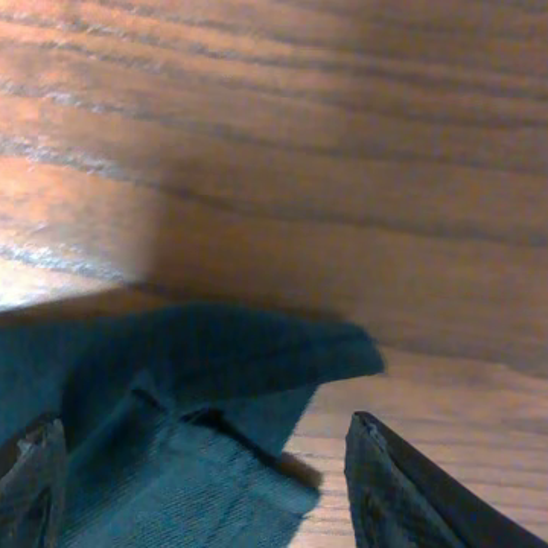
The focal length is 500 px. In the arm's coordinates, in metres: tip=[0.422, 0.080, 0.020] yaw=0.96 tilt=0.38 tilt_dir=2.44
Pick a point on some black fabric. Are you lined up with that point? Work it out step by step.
Black fabric: pixel (175, 387)
Spot straight below the gripper: (199, 406)
Error right in the picture: about -0.006 m
Error up in the picture: about 0.005 m
Picture right, in the arm's axes = (cos(yaw), sin(yaw)) = (cos(0.96), sin(0.96)) = (0.574, 0.819)
Picture up, in the arm's axes = (-sin(yaw), cos(yaw)) = (-0.819, 0.574)
Move = error right * picture right + error up * picture up = -0.006 * (0.574, 0.819) + 0.005 * (-0.819, 0.574) = (-0.008, -0.002) m
Goal = tip + move = (0.422, 0.080) + (-0.008, -0.002) = (0.414, 0.078) m
Length of the move = sqrt((-0.008)^2 + (-0.002)^2) = 0.008 m
Lined up (within 0.02 m)? 0.008 < 0.02, so yes
